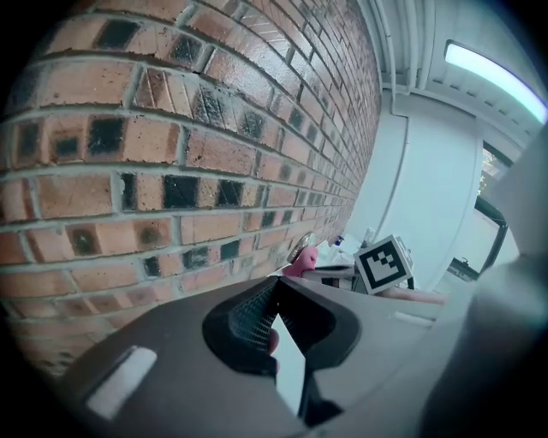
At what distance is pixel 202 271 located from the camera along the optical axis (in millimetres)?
225

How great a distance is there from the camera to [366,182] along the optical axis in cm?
129.3

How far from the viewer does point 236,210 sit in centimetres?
23.1

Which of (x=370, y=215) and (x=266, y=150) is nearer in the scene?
(x=266, y=150)

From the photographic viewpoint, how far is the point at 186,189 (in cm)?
15.2

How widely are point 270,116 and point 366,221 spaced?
5.189 feet

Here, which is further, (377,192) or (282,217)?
(377,192)

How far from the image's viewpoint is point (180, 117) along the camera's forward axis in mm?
108

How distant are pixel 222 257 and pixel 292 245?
29.6cm

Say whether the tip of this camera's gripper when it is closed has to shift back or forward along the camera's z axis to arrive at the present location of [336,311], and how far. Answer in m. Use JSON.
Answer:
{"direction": "back", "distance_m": 0.055}

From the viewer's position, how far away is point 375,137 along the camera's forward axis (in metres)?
1.124

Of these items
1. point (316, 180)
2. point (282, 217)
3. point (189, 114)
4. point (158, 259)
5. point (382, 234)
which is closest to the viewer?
point (189, 114)

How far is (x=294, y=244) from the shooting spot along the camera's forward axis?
50.0 centimetres

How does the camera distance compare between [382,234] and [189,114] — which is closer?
[189,114]

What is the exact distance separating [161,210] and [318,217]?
568mm

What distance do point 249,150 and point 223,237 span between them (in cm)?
16.2

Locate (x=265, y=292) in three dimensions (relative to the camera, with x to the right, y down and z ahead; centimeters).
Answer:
(-0.7, 5.4, 8.5)

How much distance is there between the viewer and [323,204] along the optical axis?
0.553 meters

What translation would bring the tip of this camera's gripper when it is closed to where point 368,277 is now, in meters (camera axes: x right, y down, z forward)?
(0.118, 0.029, 0.033)

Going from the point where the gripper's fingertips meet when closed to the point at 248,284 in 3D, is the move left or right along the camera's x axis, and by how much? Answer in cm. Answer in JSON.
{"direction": "left", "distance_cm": 2.8}

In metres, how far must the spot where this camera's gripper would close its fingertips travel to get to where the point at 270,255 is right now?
0.290

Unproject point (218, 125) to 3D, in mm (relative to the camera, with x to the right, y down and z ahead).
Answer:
(-76, -124, 145)

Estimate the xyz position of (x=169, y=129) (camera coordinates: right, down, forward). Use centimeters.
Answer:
(-12.0, -10.0, 10.6)

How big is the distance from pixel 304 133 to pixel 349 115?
37.0 centimetres

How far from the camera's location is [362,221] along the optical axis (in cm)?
135.6

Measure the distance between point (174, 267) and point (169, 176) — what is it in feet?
0.484

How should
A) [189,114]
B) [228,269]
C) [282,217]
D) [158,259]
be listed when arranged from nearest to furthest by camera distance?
1. [189,114]
2. [158,259]
3. [228,269]
4. [282,217]
